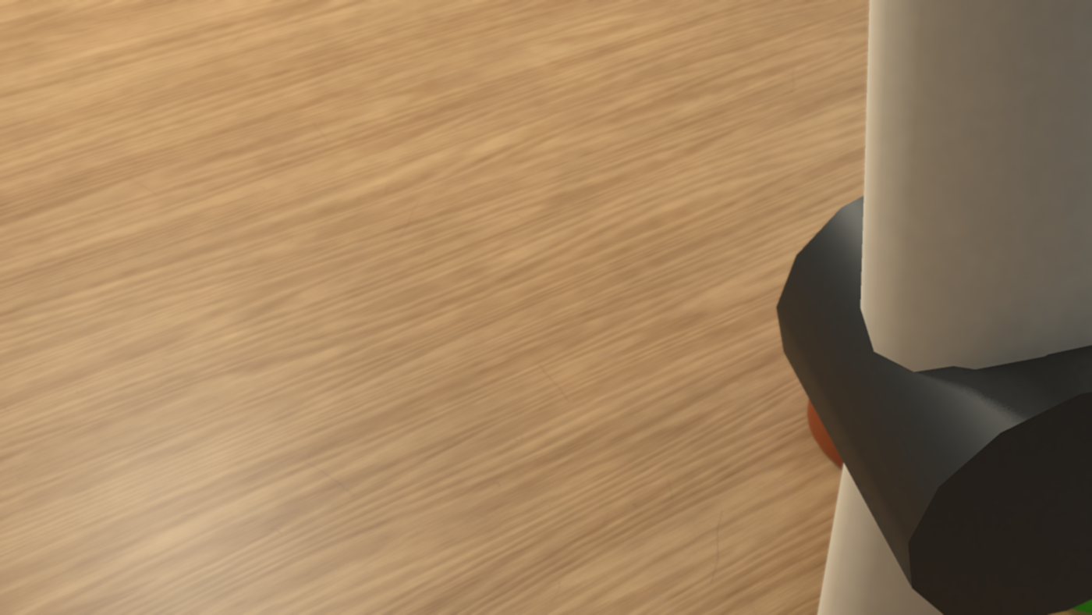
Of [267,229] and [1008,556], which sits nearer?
[1008,556]

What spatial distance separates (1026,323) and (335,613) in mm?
302

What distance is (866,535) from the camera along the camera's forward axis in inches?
11.22

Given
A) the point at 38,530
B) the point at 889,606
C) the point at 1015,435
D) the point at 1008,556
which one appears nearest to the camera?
the point at 1015,435

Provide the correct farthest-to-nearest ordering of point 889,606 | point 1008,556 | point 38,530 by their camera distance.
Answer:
point 38,530, point 889,606, point 1008,556

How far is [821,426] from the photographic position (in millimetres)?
494

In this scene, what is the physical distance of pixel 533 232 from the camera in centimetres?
63.3

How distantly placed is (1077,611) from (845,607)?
17.5 cm

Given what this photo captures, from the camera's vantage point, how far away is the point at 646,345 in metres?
0.56

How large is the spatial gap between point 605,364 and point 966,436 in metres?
0.33

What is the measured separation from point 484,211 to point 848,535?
15.29 inches

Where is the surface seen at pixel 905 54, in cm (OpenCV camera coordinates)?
(6.2, -4.3, 20.3)

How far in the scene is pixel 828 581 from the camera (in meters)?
0.32

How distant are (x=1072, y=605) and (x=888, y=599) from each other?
42 mm

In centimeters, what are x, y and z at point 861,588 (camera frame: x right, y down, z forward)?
(7.9, 7.0, 29.5)

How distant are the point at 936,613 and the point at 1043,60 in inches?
5.81

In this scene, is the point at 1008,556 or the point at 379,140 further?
the point at 379,140

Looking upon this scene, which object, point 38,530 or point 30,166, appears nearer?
point 38,530

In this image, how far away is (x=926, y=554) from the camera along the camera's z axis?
240mm

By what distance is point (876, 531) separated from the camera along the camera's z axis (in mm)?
280

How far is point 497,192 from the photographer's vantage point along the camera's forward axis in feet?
2.18

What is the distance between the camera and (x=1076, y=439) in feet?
0.74

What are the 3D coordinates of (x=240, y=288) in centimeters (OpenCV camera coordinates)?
(-15.6, -1.0, 60.4)
